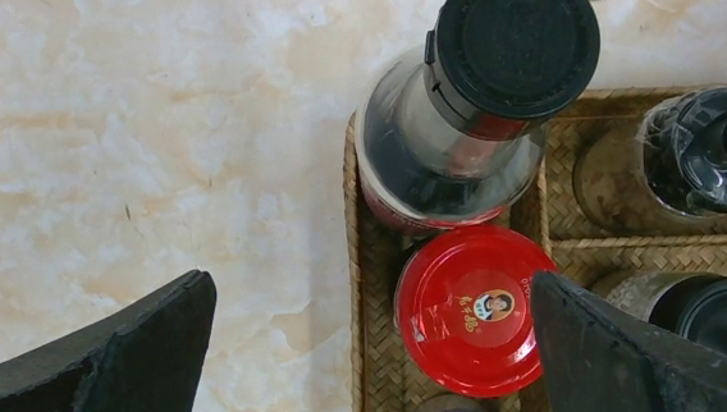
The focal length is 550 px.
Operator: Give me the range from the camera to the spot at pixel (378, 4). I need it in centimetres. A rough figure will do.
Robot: 37
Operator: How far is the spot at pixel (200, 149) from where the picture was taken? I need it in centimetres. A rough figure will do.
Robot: 36
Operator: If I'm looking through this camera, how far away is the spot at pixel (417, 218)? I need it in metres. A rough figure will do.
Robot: 0.19
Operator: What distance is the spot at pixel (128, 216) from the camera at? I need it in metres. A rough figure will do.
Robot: 0.36
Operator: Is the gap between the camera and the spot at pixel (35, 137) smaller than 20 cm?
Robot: no
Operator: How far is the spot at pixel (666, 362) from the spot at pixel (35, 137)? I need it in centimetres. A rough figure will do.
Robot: 39
